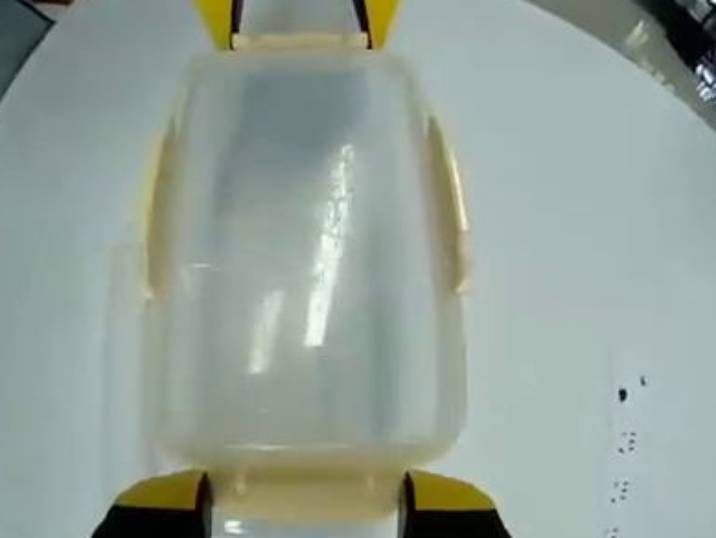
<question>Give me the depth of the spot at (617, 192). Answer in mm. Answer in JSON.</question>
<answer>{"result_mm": 323}</answer>
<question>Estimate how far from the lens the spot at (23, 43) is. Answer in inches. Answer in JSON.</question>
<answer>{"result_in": 9.6}</answer>
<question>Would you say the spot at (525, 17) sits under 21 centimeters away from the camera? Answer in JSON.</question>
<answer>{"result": false}</answer>
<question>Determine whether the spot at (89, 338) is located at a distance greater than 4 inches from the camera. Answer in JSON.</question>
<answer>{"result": true}</answer>
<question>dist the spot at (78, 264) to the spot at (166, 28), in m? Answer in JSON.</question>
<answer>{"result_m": 0.235}</answer>
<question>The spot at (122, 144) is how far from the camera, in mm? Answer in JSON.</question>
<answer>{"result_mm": 232}</answer>
